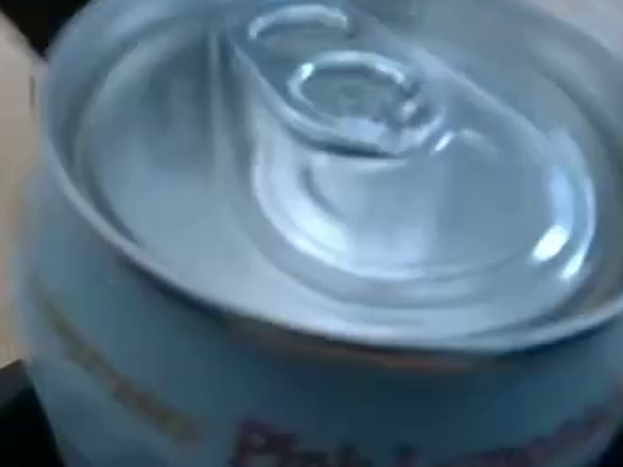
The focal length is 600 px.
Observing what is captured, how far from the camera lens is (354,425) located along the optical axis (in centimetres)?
5.9

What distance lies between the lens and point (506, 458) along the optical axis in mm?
64

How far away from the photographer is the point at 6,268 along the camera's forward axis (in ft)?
0.65

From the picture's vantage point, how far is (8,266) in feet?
0.65

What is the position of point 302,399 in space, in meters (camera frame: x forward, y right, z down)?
(0.058, -0.001, 0.016)

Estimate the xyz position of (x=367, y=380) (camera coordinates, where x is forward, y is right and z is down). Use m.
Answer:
(0.059, 0.005, 0.014)

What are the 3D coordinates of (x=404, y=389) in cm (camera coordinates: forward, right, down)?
(5.9, 0.9, 1.5)

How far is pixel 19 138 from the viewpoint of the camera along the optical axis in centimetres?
24.9

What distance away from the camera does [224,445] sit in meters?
0.06

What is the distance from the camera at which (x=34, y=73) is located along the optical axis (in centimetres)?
28.7

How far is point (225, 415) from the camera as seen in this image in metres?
0.06

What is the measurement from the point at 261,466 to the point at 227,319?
1.5 centimetres

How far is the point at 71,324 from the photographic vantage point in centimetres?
6.5
